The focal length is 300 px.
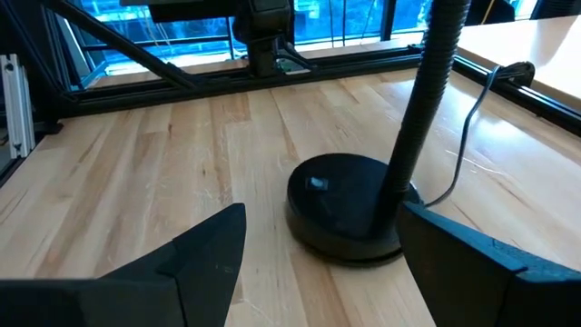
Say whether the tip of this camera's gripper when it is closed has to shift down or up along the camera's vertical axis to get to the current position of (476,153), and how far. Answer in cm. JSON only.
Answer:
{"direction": "up", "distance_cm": 3.4}

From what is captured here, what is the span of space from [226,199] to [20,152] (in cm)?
31.8

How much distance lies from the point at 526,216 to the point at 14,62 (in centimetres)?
66.2

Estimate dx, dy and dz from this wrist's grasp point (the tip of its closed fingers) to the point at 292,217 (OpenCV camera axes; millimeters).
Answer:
(-13, 29, 164)

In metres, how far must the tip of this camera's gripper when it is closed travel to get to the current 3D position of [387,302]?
0.15

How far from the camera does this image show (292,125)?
43.5cm

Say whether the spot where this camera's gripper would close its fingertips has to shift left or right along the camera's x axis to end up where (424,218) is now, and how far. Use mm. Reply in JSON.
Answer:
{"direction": "right", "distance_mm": 28}

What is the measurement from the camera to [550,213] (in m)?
0.28

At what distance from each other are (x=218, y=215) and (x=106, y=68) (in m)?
3.24

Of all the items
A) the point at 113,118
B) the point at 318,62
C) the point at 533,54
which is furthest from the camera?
the point at 533,54

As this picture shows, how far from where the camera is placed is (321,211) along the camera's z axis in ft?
0.85

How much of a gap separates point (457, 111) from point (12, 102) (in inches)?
25.27

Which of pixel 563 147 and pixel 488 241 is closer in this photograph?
pixel 488 241

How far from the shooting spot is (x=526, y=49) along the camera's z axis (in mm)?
677

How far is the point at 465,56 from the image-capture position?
2.264ft

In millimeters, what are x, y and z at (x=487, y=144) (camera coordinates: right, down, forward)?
(246, -27, 376)

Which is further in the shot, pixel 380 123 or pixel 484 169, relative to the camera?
pixel 380 123

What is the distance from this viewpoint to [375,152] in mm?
374

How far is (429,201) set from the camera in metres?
0.30

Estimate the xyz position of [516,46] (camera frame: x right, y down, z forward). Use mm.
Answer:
(528, -284, 697)

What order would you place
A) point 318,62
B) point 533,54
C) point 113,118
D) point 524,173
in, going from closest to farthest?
point 524,173
point 113,118
point 318,62
point 533,54

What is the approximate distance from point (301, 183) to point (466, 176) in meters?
0.19

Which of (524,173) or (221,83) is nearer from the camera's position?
(524,173)

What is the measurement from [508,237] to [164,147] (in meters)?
0.41

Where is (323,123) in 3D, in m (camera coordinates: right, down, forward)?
(0.041, -0.063, 0.436)

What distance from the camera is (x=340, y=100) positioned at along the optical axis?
1.619ft

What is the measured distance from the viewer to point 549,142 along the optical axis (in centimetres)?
37.4
